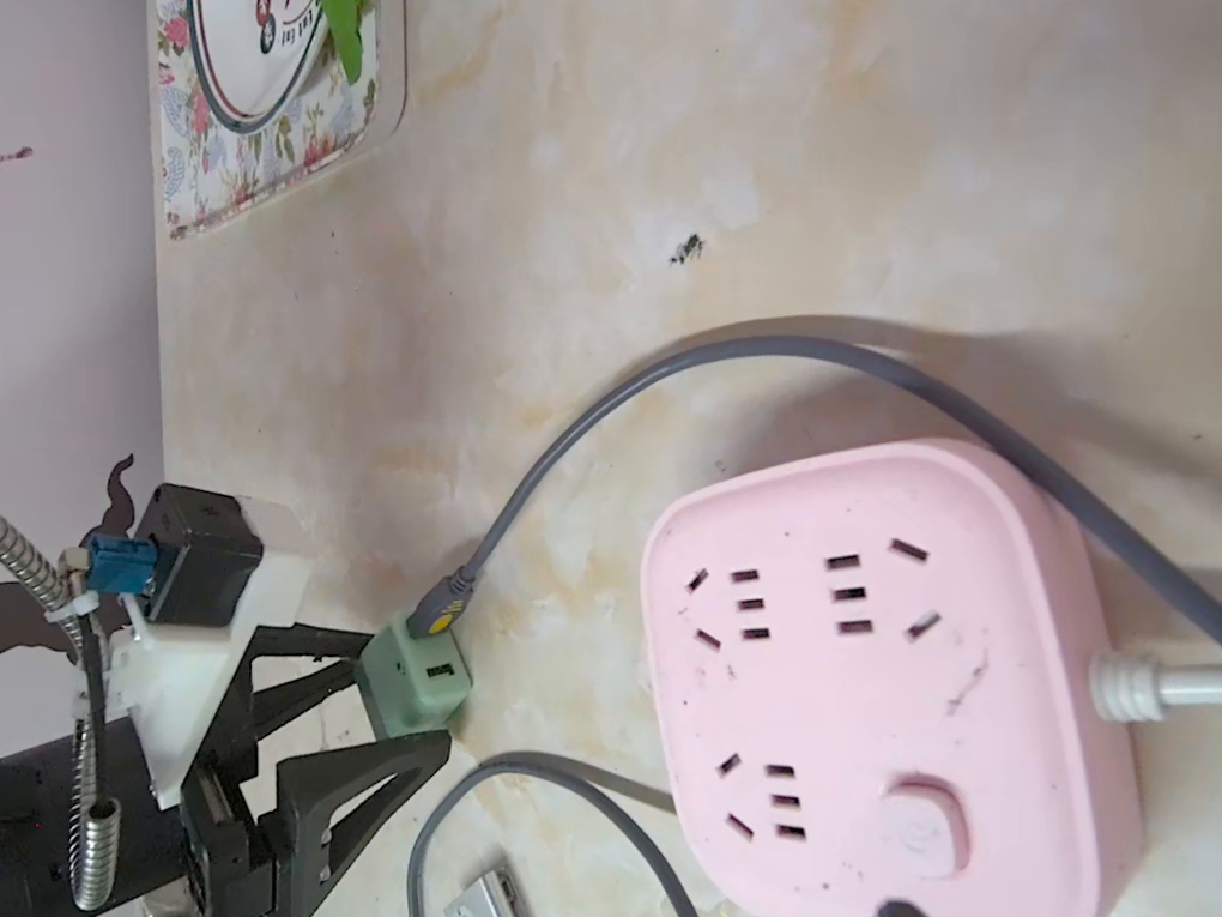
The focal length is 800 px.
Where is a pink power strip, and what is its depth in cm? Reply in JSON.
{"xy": [875, 609], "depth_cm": 16.3}
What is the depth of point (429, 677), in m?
0.323
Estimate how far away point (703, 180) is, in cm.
22.4
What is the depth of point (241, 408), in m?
0.508
